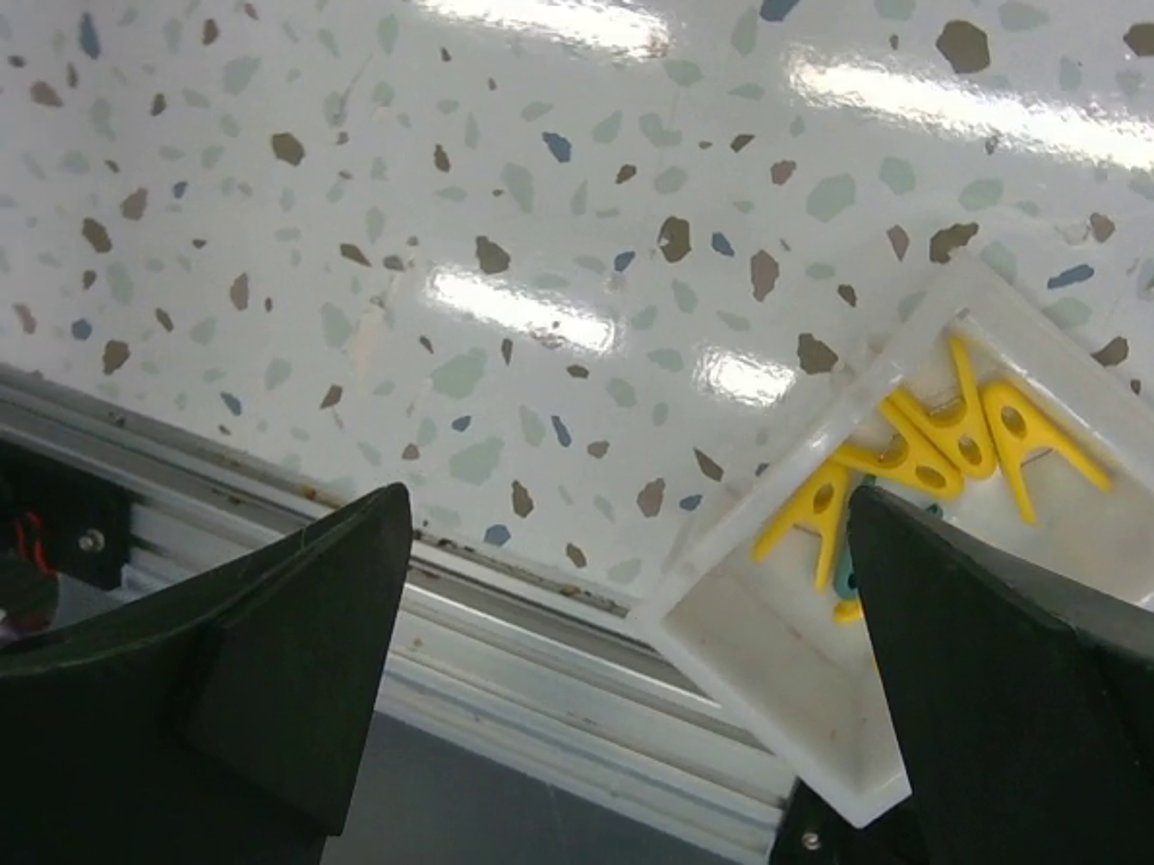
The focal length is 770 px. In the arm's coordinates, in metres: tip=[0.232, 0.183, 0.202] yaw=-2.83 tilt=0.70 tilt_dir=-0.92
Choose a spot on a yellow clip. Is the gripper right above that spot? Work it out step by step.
Yellow clip: pixel (1021, 430)
Going straight down, the gripper lands at: (755, 358)
Offset right in the image ≈ 0.106 m
Offset up in the image ≈ -0.023 m
Image right, in the arm's axes = (cos(yaw), sin(yaw)) = (cos(-2.83), sin(-2.83)) = (-0.952, -0.307)
Image up, in the arm's axes = (-sin(yaw), cos(yaw)) = (0.307, -0.952)
Move = offset right · image right + offset up · image up = 0.106 · (-0.952, -0.307) + (-0.023) · (0.307, -0.952) = (-0.108, -0.011) m
New position = tip + move = (0.232, 0.183) + (-0.108, -0.011) = (0.124, 0.172) m
Distance to move = √((-0.108)² + (-0.011)²) = 0.109 m
Lined up (within 0.02 m)? 0.109 ≥ 0.02, so no
